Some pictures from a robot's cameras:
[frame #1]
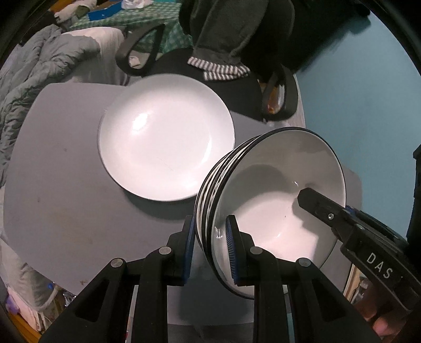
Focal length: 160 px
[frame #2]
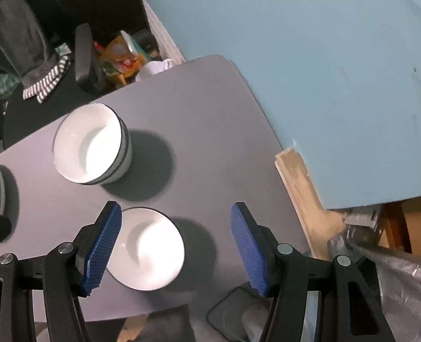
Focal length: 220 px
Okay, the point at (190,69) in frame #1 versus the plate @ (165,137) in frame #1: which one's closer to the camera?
The plate @ (165,137) in frame #1.
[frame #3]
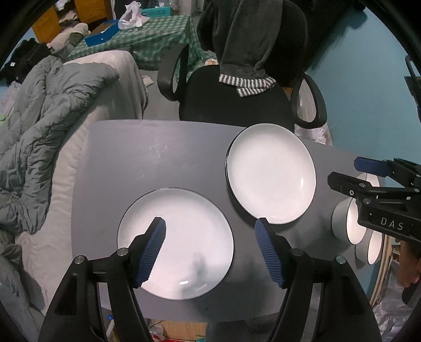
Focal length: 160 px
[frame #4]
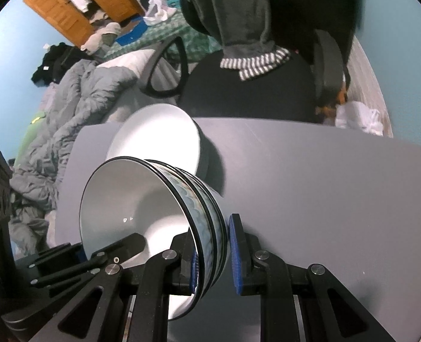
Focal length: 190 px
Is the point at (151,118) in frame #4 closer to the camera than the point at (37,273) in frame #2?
No.
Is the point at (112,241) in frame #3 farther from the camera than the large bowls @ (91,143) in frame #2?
No.
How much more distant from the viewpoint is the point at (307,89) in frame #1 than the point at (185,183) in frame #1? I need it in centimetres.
About 46.9 cm.
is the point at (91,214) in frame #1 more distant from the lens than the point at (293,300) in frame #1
Yes.
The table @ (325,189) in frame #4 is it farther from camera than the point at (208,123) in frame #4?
No.
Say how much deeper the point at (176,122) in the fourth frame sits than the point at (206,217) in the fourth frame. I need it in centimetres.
About 16.4 cm.
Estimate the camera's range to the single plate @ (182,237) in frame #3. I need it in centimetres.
About 23.1 cm.
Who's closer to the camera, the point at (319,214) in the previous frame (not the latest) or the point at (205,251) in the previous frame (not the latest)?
The point at (205,251) in the previous frame (not the latest).
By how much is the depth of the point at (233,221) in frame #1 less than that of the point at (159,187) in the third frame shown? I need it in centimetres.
14.6 cm.
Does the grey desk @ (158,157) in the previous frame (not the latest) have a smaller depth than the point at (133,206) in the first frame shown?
No.
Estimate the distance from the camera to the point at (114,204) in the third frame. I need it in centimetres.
About 23.2 cm.
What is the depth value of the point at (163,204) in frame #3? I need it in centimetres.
About 22.8 cm.
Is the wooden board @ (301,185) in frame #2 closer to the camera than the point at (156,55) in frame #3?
Yes.
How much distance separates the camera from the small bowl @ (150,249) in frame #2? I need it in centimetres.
About 28.4 cm.
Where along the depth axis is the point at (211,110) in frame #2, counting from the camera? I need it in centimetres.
About 33.8 cm.
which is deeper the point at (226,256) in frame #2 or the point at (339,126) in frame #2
The point at (226,256) in frame #2.
